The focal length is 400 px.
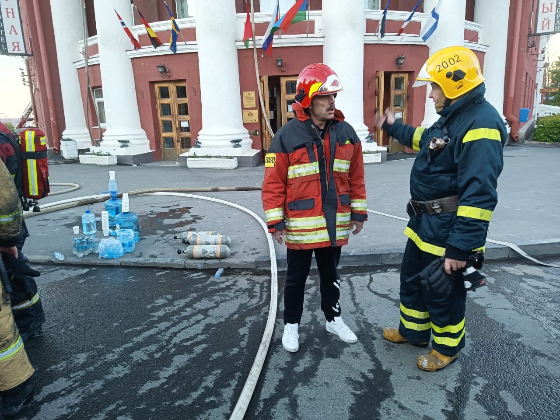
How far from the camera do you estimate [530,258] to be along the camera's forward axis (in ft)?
15.3

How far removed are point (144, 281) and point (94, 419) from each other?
2157 millimetres

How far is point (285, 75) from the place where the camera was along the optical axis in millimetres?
13148

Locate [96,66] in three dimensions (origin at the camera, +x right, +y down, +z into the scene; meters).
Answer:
(-7.19, -5.60, 15.46)

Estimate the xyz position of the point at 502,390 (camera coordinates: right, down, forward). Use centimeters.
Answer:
(144, 117, 256)

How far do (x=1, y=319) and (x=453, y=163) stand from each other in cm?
294

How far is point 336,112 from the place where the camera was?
114 inches

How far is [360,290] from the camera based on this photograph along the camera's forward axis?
4.14m

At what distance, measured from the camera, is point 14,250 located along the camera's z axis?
282cm

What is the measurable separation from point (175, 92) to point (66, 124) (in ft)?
20.7

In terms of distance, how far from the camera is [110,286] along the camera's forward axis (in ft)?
14.1

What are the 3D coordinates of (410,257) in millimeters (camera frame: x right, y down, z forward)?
(965, 349, 2934)

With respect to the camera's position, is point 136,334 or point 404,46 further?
point 404,46

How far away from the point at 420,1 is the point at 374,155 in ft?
16.7

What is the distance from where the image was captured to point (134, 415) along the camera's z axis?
2.41 metres

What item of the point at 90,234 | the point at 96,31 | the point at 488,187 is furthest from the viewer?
the point at 96,31

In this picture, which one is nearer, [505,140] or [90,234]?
[505,140]

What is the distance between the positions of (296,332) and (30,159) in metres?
2.70

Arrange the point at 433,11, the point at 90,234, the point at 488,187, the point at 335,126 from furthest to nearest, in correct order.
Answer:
the point at 433,11
the point at 90,234
the point at 335,126
the point at 488,187

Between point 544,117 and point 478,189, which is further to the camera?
point 544,117

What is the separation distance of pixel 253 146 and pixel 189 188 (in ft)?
17.2

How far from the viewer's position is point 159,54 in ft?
44.9

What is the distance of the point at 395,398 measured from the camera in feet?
8.27
